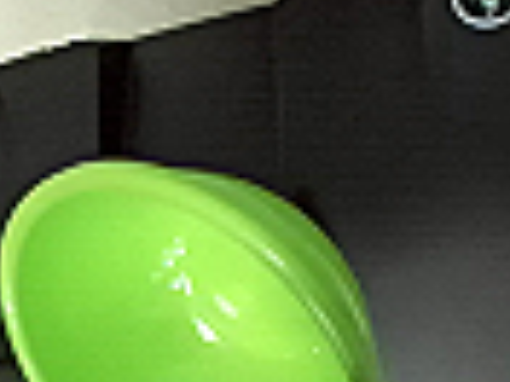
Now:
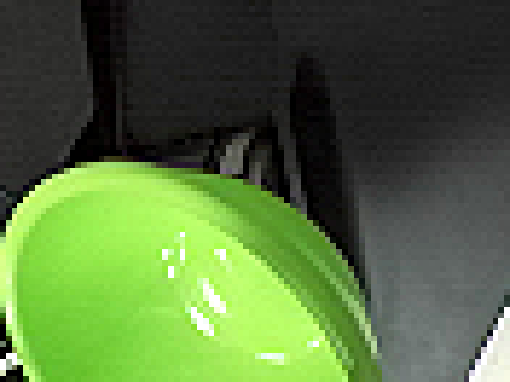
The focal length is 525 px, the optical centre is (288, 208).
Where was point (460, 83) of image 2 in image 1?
[447, 231]
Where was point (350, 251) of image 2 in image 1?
hidden
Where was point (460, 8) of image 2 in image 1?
[450, 163]
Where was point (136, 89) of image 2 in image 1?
hidden
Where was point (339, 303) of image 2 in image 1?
on the gripper
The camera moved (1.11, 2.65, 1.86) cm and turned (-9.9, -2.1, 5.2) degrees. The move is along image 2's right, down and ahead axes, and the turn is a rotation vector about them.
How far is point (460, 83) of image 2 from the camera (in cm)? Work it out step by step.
Match in image 1: (447, 231)
Lens distortion: small
Corrected for the turn = (447, 231) rotated by (9.9, 2.1, -5.2) degrees = (467, 124)
Parallax in y = 124 - 83 = 41 px
Pixels from centre = 124 - 208 = -84 px
Depth = (focal length * move down - pixels from centre * move ahead) / parallax = (525 * 2.65 - (-84) * 1.86) / 41 = (1391.25 - (-156.24)) / 41 = 1547.49 / 41 = 37.7 cm
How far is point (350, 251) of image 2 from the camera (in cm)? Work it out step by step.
Match in image 1: hidden, so can't triangulate
Depth by eye ~ 39.3 cm
